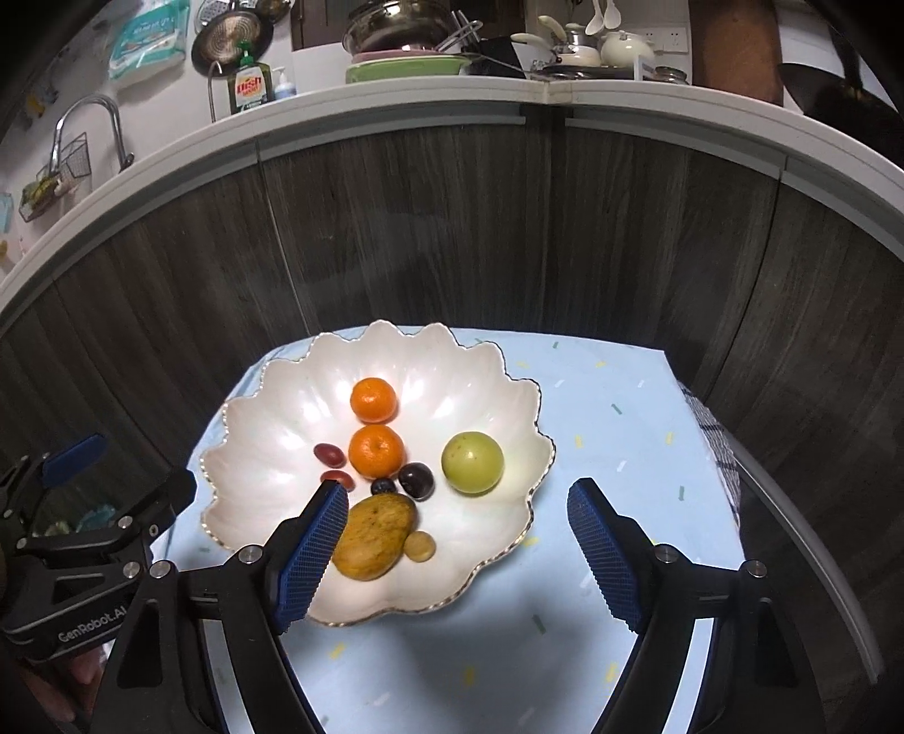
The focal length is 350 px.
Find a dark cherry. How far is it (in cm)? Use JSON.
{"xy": [416, 477], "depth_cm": 26.3}
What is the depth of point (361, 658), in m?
0.183
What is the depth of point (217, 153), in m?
0.281
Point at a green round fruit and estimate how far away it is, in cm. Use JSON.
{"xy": [472, 457], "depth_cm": 25.1}
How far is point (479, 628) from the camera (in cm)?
20.0
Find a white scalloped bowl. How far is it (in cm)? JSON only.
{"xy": [265, 472], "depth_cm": 27.9}
